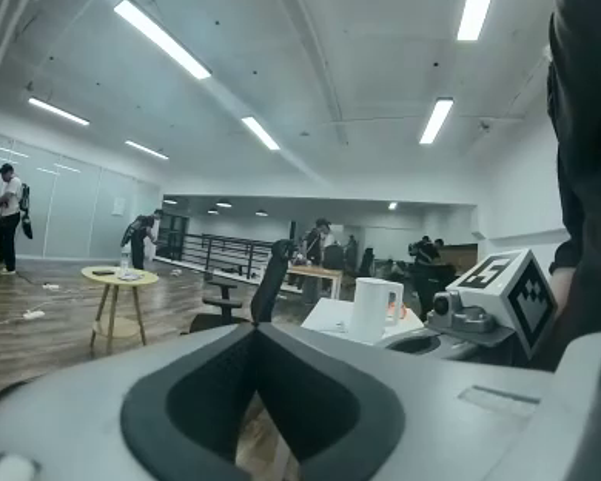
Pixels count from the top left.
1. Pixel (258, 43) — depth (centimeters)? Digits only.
220.3
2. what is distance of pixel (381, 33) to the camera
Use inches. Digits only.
75.0
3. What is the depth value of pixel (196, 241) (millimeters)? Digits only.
5538
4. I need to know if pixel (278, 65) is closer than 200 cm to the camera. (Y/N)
N.
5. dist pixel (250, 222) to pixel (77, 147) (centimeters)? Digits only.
434.5
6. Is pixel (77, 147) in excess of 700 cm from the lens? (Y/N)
N.
